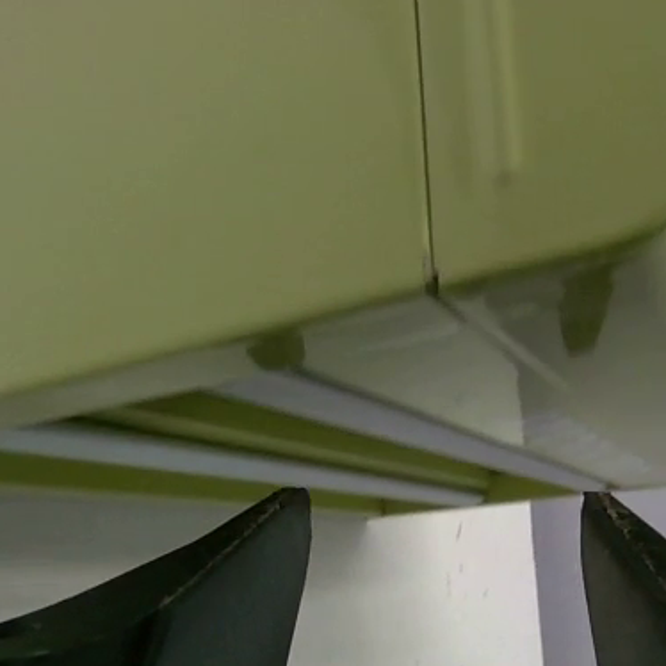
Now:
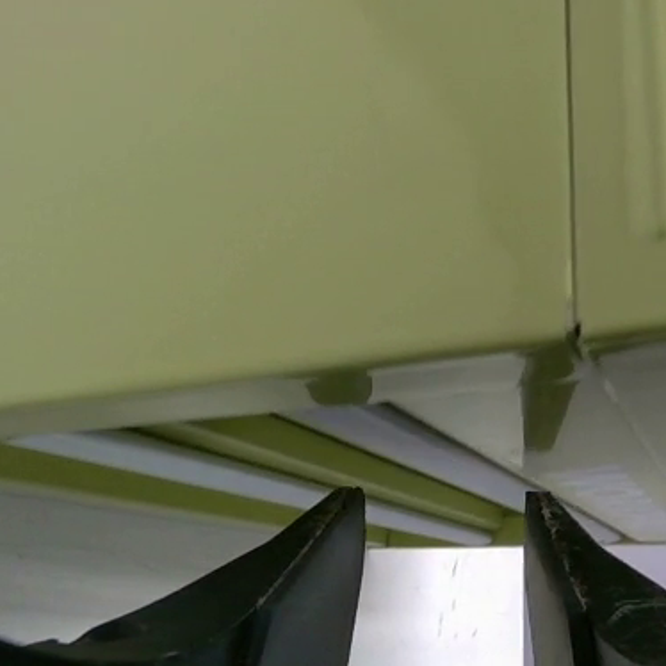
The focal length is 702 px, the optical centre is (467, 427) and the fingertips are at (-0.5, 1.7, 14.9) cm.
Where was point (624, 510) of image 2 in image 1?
[590, 456]
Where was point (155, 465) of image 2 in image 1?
[112, 453]
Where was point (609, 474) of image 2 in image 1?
[553, 421]
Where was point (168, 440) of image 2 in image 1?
[120, 426]
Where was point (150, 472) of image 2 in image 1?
[107, 459]
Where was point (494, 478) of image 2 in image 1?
[456, 438]
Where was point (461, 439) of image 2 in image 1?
[403, 402]
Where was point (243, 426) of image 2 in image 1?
[189, 405]
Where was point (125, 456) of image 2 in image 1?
[79, 447]
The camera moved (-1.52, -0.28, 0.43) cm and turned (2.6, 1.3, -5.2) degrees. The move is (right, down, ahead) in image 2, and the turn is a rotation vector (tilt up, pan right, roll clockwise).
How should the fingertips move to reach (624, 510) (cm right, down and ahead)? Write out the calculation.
In image 1: (590, 456)
Lens distortion: small
Corrected for the turn = (590, 456) rotated by (-2.6, -1.3, 5.2) degrees = (569, 498)
Parallax in x = 569 - 624 = -55 px
Pixels from centre = 569 - 467 = 102 px
Depth = (focal length * move right - pixels from centre * move ahead) / parallax = (702 * (-1.52) - 102 * 0.43) / (-55) = (-1067.04 - 43.86) / (-55) = -1110.9 / (-55) = 20.2 cm
Right of the camera = (x - centre x) * depth / focal length = (624 - 467) * 20.2 / 702 = 4.5 cm
Down from the camera = (y - centre y) * depth / focal length = (510 - 427) * 20.2 / 702 = 2.4 cm
Offset = (right, down, depth) - fingertips = (4.5, 2.4, 20.2) - (-0.5, 1.7, 14.9) = (5.0, 0.7, 5.3) cm
Between the fingers? no
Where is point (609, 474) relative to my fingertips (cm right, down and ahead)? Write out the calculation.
In image 1: (553, 421)
Lens distortion: small
Corrected for the turn = (553, 421) rotated by (-2.6, -1.3, 5.2) degrees = (536, 460)
Parallax in x = 536 - 609 = -73 px
Pixels from centre = 536 - 467 = 69 px
Depth = (focal length * move right - pixels from centre * move ahead) / parallax = (702 * (-1.52) - 69 * 0.43) / (-73) = (-1067.04 - 29.67) / (-73) = -1096.71 / (-73) = 15.0 cm
Right of the camera = (x - centre x) * depth / focal length = (609 - 467) * 15.0 / 702 = 3.0 cm
Down from the camera = (y - centre y) * depth / focal length = (474 - 427) * 15.0 / 702 = 1.0 cm
Offset = (right, down, depth) - fingertips = (3.0, 1.0, 15.0) - (-0.5, 1.7, 14.9) = (3.5, -0.7, 0.1) cm
Between the fingers? maybe
